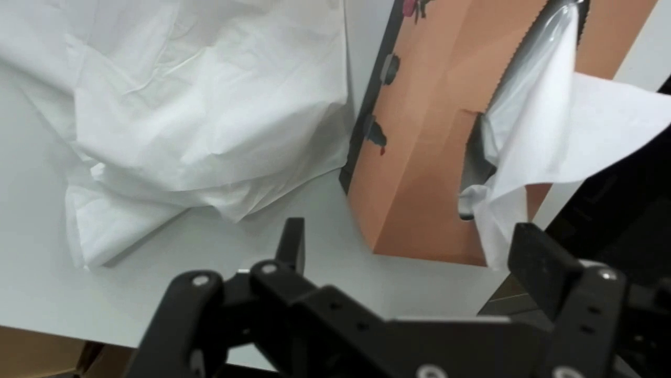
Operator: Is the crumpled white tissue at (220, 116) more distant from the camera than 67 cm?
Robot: no
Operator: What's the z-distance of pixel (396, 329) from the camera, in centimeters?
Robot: approx. 8.2 cm
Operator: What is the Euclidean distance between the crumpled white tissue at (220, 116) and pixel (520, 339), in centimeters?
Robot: approx. 25.9 cm
